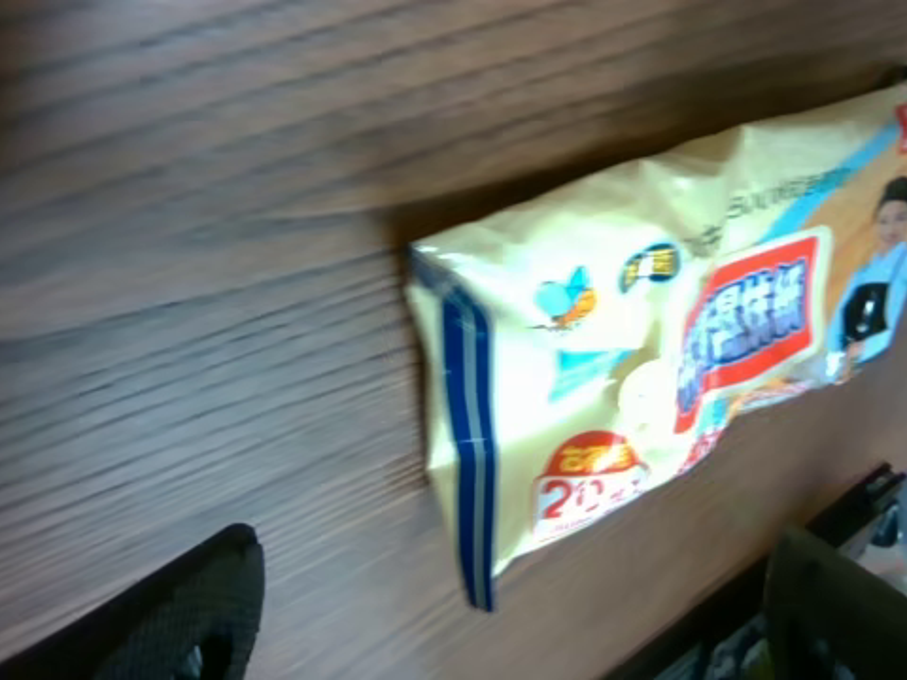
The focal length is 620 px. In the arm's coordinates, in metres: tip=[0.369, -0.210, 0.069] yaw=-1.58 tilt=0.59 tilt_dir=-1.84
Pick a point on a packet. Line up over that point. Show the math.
Packet: at (681, 291)
Where the gripper would land: (323, 321)
Error right in the picture: about 0.092 m
Error up in the picture: about -0.004 m
Picture right, in the arm's axes = (cos(yaw), sin(yaw)) = (cos(-1.58), sin(-1.58)) = (-0.009, -1.000)
Picture up, in the arm's axes = (-sin(yaw), cos(yaw)) = (1.000, -0.009)
Move = error right * picture right + error up * picture up = 0.092 * (-0.009, -1.000) + (-0.004) * (1.000, -0.009) = (-0.005, -0.092) m
Target = tip + move = (0.369, -0.210) + (-0.005, -0.092) = (0.364, -0.302) m
Distance to move = sqrt((-0.005)^2 + (-0.092)^2) = 0.092 m
Lined up before the move (within 0.02 m)? 0.092 >= 0.02, so no
